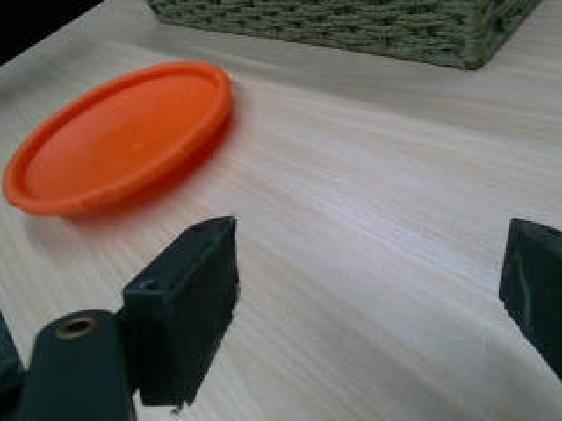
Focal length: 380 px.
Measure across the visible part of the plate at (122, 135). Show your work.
Actual size ≈ 14.6 cm
Edges: (8, 201), (231, 90)
Size in the image = √((231 − 8)² + (201 − 90)²) = 249 px
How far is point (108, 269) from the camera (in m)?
0.20
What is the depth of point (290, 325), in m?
0.14
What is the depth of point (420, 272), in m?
0.14
